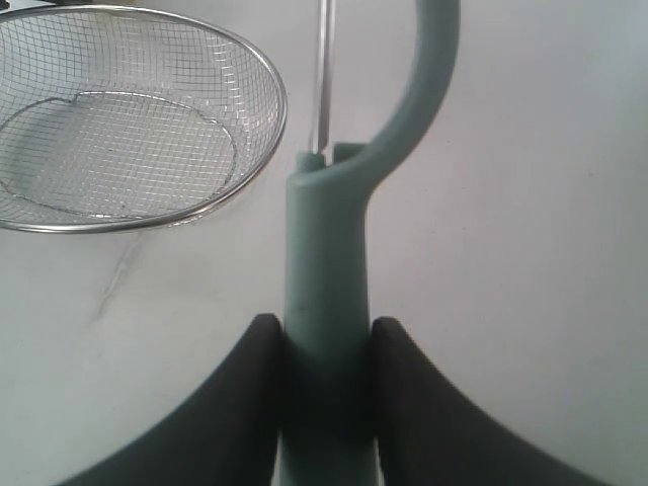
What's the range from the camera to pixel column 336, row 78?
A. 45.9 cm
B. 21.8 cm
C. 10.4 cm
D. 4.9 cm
A. 45.9 cm

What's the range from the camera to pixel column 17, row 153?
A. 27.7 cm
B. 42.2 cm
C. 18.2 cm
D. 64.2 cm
B. 42.2 cm

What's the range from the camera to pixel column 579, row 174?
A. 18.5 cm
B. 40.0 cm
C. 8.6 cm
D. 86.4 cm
B. 40.0 cm

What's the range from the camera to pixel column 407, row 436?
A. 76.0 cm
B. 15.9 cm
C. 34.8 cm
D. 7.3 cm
D. 7.3 cm

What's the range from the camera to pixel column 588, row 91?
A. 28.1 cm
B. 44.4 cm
B. 44.4 cm

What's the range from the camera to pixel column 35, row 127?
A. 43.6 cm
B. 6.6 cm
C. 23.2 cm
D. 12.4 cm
A. 43.6 cm

